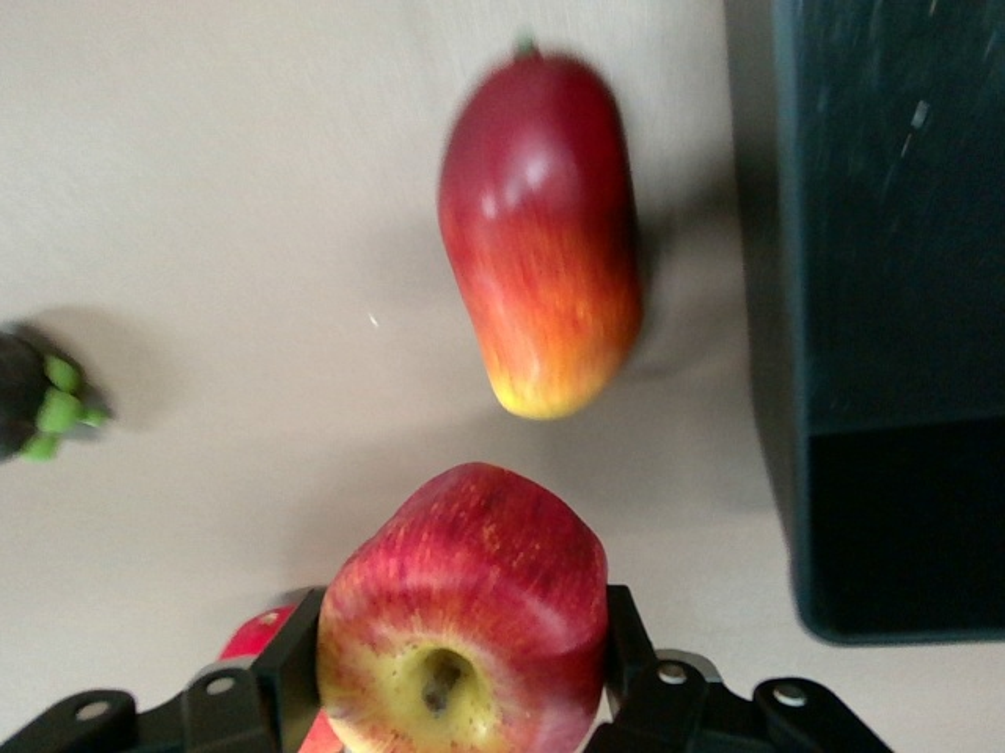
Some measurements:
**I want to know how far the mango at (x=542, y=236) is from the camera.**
Around 17.2 cm

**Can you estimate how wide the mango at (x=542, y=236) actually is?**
Around 5.8 cm

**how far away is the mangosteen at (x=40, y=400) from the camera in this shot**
Around 26.6 cm

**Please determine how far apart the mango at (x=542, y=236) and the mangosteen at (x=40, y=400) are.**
Around 24.1 cm

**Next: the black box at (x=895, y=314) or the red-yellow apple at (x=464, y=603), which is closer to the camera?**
The red-yellow apple

